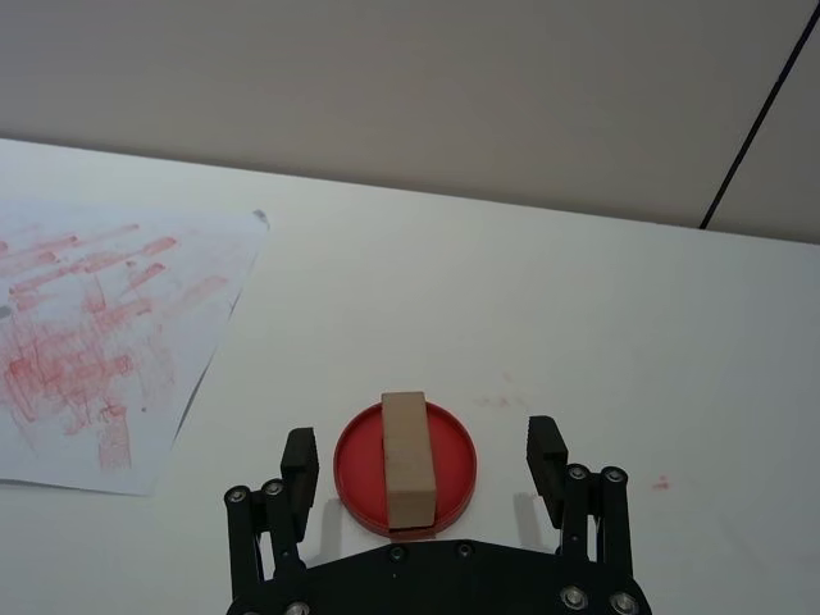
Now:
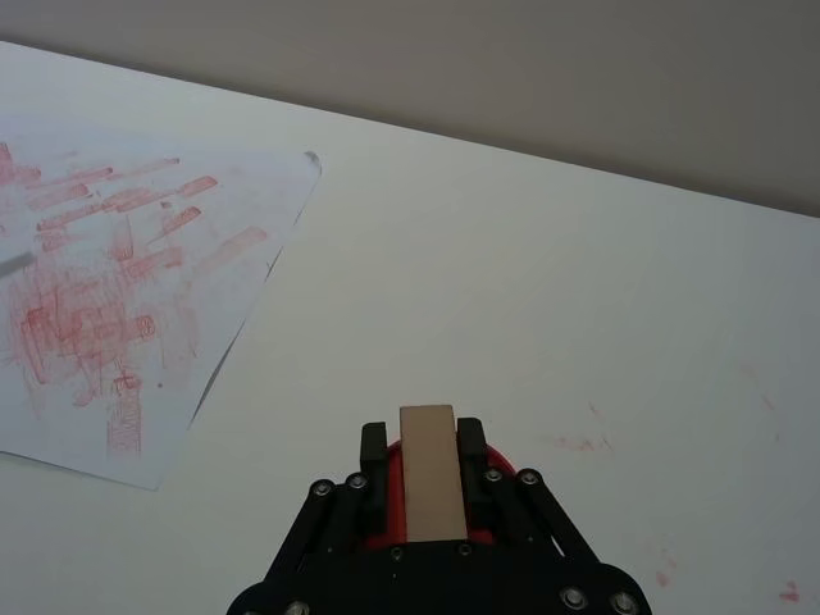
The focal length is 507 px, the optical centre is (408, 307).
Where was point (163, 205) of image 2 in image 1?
[128, 264]
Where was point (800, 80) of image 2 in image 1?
[630, 131]
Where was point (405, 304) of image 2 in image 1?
[352, 324]
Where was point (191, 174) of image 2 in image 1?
[151, 237]
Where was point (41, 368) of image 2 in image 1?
[29, 408]
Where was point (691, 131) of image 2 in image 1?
[563, 173]
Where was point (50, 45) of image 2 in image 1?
[0, 137]
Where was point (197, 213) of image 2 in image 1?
[161, 268]
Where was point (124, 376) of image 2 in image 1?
[109, 406]
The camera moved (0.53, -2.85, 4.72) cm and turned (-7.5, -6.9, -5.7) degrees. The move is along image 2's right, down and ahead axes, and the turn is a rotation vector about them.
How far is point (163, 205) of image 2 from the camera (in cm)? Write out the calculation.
In image 1: (128, 264)
Lens distortion: small
With the camera's turn undone = (128, 264) rotated by (7.5, 6.9, 5.7) degrees = (206, 176)
Shift in x = 206 - 163 = 43 px
Pixels from centre = 206 - 408 = -202 px
Depth = (focal length * move right - pixels from centre * move ahead) / shift = (507 * 0.53 - (-202) * 4.72) / 43 = (268.71 - (-953.44)) / 43 = 1222.15 / 43 = 28.4 cm
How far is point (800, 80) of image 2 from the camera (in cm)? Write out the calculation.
In image 1: (630, 131)
Lens distortion: small
With the camera's turn undone = (630, 131) rotated by (7.5, 6.9, 5.7) degrees = (745, 67)
Shift in x = 745 - 800 = -55 px
Pixels from centre = 745 - 408 = 337 px
Depth = (focal length * move right - pixels from centre * move ahead) / shift = (507 * 0.53 - 337 * 4.72) / (-55) = (268.71 - 1590.64) / (-55) = -1321.93 / (-55) = 24.0 cm
